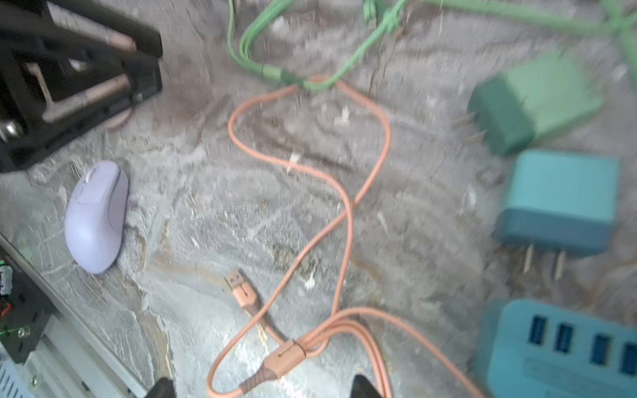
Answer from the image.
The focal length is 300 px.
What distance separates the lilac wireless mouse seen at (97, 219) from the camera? About 260 mm
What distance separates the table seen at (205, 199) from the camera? About 271 mm
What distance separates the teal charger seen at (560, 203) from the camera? About 184 mm
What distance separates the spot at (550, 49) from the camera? About 234 mm
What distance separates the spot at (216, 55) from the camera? About 315 mm
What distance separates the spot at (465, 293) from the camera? About 204 mm
